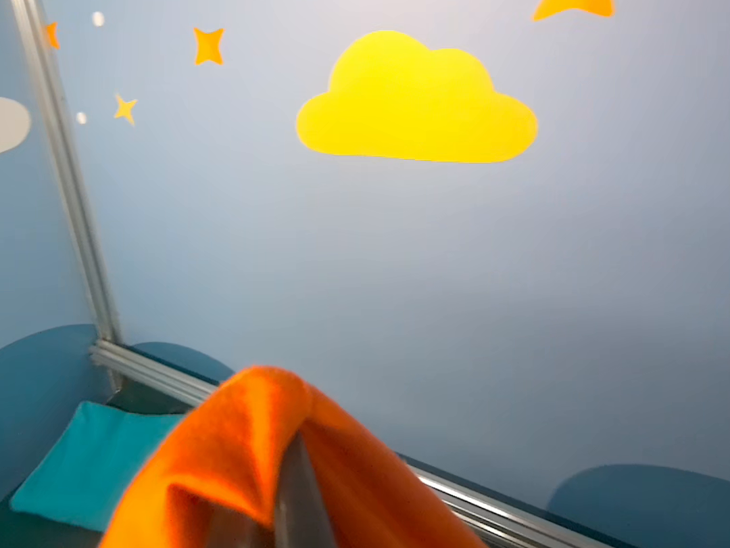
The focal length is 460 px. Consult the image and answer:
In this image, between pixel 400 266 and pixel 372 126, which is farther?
pixel 400 266

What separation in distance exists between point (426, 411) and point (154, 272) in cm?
46.2

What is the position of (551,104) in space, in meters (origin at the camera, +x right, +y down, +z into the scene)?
(0.156, -0.140, 0.429)

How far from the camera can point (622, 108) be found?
41.3cm

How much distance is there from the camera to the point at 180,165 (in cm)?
60.5

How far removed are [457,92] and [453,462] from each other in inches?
17.64

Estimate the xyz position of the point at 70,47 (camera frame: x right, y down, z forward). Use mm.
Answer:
(-442, -319, 574)

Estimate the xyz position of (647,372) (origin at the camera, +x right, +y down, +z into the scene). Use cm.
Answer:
(25.4, 8.0, 52.3)

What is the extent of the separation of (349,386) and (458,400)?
142mm

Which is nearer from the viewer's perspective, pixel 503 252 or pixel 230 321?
pixel 503 252

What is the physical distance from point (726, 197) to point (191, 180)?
55.4 cm

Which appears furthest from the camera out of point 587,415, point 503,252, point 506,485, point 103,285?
point 103,285

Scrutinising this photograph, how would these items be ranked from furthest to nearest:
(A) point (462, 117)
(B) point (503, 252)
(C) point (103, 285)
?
1. (C) point (103, 285)
2. (B) point (503, 252)
3. (A) point (462, 117)

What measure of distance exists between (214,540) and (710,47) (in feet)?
1.494

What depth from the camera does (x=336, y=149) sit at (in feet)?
1.692

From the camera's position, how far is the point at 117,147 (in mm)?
631

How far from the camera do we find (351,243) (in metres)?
0.563

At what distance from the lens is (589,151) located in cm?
43.6

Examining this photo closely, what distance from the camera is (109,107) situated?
60.1 centimetres

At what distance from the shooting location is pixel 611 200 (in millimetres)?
451

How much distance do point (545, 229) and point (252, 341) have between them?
17.04 inches

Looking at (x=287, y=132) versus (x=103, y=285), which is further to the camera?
(x=103, y=285)

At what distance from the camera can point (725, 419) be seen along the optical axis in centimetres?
52.4
